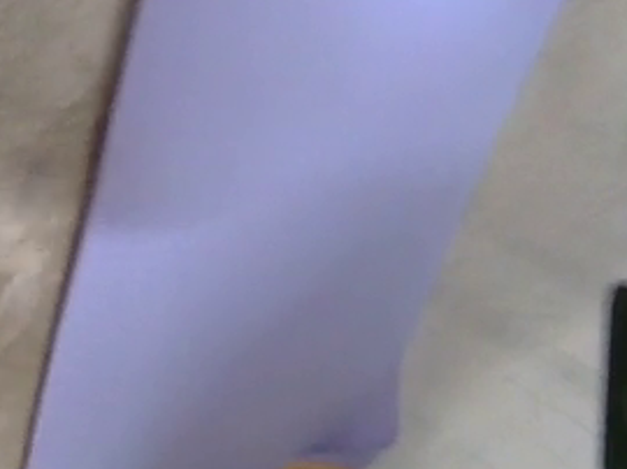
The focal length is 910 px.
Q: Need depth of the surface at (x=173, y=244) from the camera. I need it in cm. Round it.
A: The camera is 12 centimetres from the surface at (x=173, y=244).
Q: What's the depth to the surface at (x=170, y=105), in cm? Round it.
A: Close to 10 centimetres.
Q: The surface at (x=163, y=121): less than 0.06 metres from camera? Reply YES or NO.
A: NO
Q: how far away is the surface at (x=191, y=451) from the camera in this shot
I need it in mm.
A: It's 145 millimetres away.
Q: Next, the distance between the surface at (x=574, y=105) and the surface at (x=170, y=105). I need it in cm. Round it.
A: Roughly 13 centimetres in a straight line.
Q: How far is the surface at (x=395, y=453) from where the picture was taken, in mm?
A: It's 221 millimetres away.
